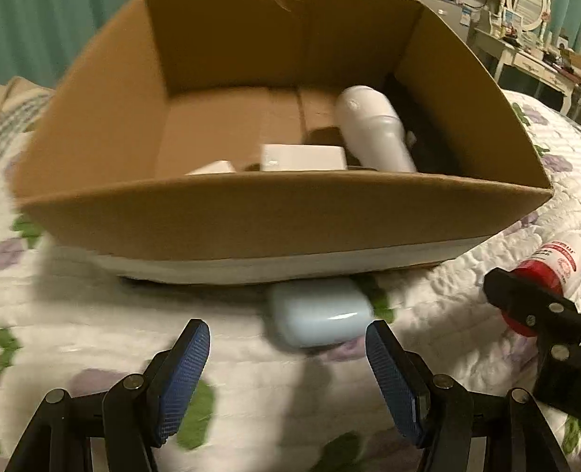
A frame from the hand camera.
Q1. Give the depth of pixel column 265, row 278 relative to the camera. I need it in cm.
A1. 13.4 centimeters or so.

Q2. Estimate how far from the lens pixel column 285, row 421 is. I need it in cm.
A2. Close to 11.2 centimeters.

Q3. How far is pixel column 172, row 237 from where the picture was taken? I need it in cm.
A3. Somewhere near 8.6 centimeters.

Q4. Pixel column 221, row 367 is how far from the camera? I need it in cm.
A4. Looks like 12.4 centimeters.

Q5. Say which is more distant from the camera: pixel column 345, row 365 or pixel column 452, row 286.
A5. Farther: pixel column 452, row 286

